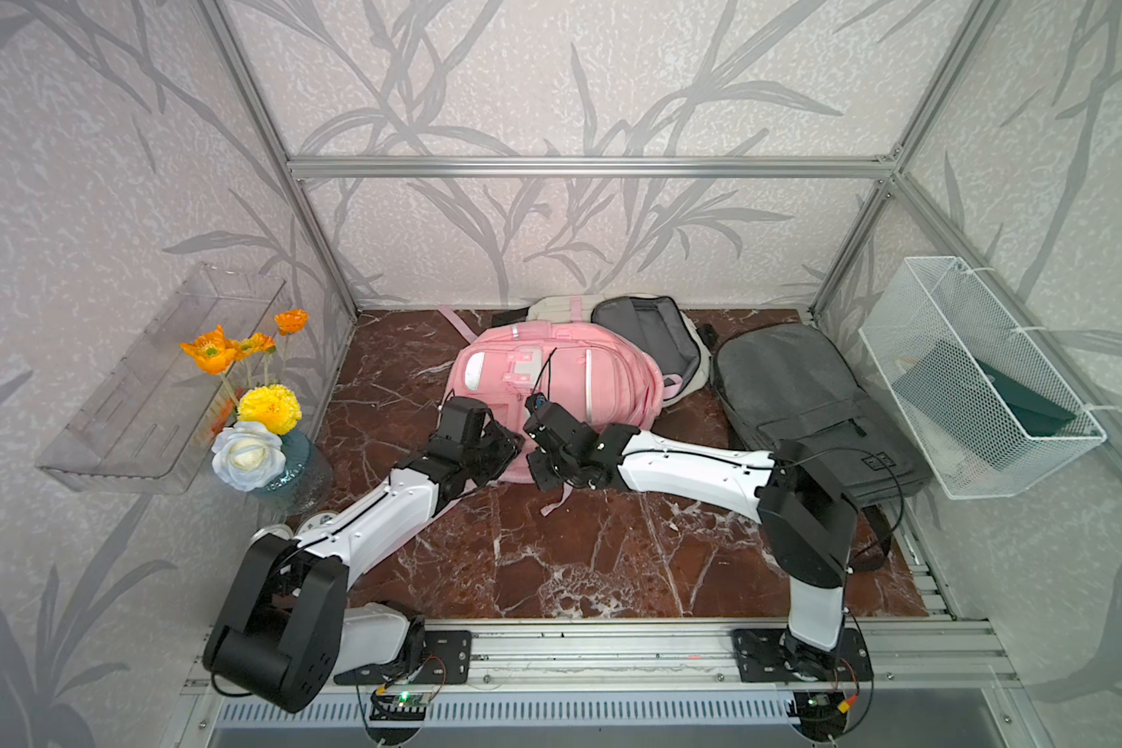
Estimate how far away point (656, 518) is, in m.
0.90
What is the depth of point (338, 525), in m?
0.49
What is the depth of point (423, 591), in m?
0.82
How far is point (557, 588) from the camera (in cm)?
81.8
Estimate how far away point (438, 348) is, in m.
1.16
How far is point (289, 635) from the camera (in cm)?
41.5
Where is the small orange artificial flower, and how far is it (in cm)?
(288, 322), 75.0 cm
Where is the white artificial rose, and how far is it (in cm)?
(261, 460), 61.3 cm
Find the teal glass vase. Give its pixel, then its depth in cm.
(295, 493), 88.6 cm
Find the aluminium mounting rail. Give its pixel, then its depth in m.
(504, 658), 0.765 m
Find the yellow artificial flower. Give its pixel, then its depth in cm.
(276, 407), 68.1 cm
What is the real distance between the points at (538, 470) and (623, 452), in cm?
20.6
